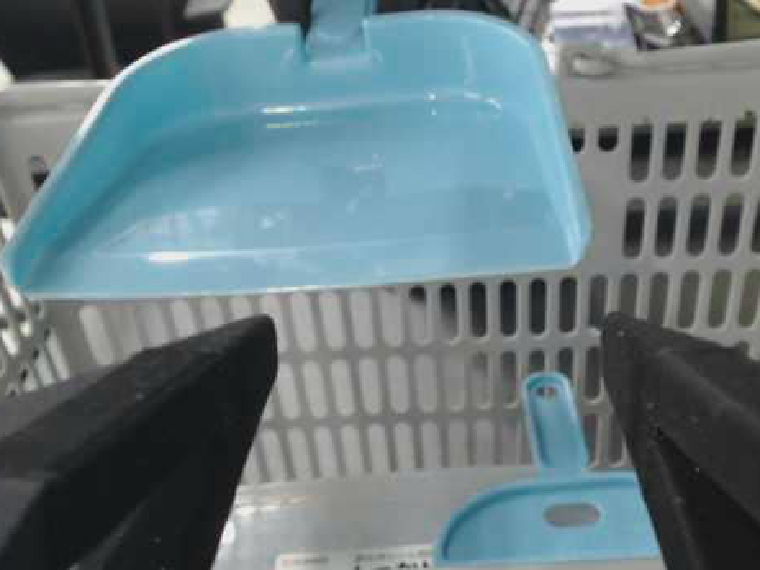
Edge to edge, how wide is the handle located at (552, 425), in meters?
Around 0.025 meters.
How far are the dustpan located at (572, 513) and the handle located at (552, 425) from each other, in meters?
Around 0.064 meters.
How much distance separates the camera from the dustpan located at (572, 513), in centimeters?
Around 44.5 centimeters.
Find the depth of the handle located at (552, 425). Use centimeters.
Around 50.2 centimeters.
